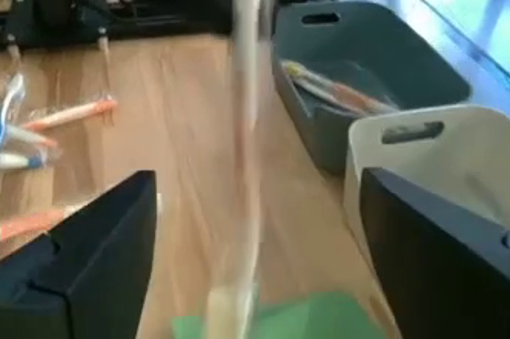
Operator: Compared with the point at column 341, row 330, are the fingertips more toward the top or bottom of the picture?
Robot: The fingertips are closer to the top edge than the point at column 341, row 330.
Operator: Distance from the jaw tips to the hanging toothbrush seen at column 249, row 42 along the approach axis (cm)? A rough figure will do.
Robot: 5 centimeters along the approach axis.
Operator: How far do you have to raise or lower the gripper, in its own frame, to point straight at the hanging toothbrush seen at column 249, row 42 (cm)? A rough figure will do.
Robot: Go 2 centimeters up.
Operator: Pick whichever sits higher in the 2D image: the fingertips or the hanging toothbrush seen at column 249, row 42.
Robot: The hanging toothbrush seen at column 249, row 42 is higher in the 2D image.
